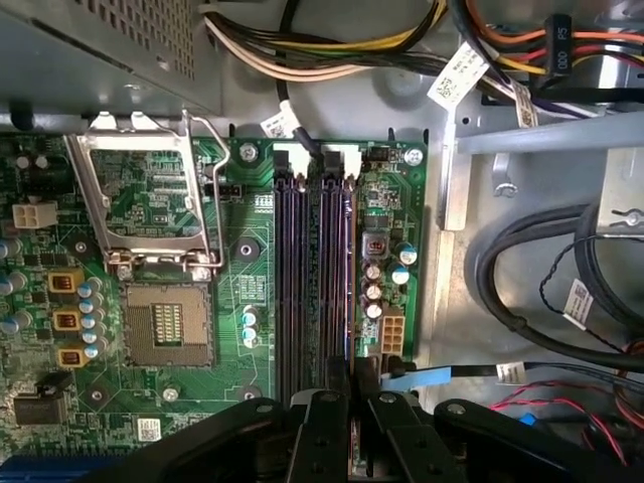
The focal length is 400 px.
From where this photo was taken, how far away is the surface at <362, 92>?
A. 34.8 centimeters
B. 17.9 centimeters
B. 17.9 centimeters

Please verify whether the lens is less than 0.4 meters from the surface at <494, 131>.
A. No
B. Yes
B. Yes

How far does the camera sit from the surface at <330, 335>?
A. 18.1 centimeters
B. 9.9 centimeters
A. 18.1 centimeters

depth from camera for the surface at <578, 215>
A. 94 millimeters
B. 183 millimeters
B. 183 millimeters

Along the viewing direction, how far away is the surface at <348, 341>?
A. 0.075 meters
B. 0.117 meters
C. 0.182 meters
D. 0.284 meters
C. 0.182 meters

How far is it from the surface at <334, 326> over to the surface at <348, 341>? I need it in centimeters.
1.0 centimeters

